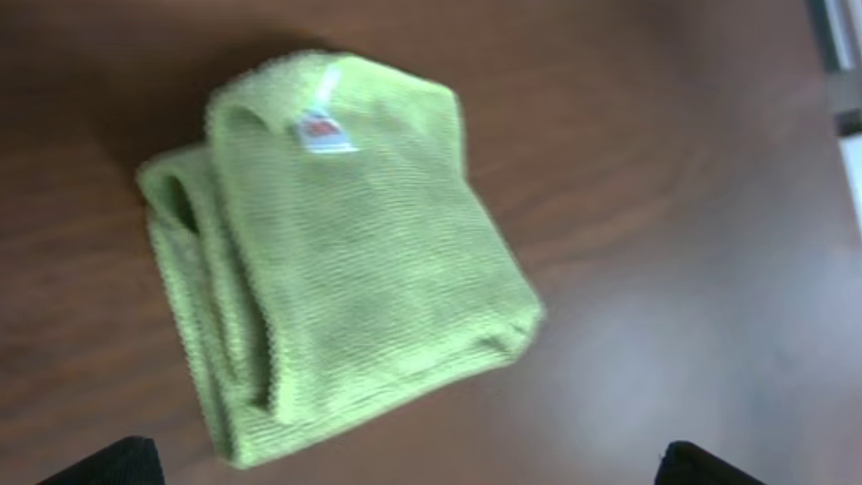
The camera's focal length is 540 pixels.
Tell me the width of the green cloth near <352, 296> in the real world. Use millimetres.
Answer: 126 mm
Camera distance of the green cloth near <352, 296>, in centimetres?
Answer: 18.1 cm
